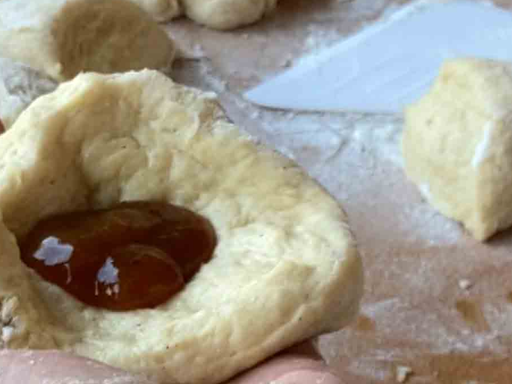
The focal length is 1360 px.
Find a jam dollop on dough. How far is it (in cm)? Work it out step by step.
Position in the image: (120, 252)
Edges: (22, 258), (214, 247)
Span in pixels = √((214 − 22)² + (258 − 247)²) = 192 px
Real span ≈ 4.3 cm
Distance = focal length × real span / span in pixels = 1360 × 4.3 / 192 = 30.5 cm
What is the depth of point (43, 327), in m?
0.299
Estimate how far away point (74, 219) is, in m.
0.316
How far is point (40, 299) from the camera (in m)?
0.306
